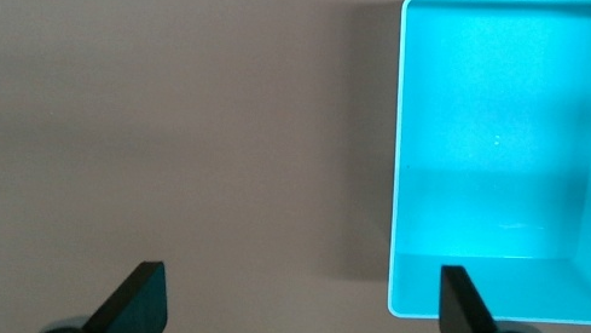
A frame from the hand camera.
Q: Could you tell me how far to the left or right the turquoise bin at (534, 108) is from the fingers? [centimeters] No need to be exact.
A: 23 right
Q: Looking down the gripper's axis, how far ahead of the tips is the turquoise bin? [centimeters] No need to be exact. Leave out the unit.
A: 35
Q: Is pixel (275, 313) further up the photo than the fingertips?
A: no
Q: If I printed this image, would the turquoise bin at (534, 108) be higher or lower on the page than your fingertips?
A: higher
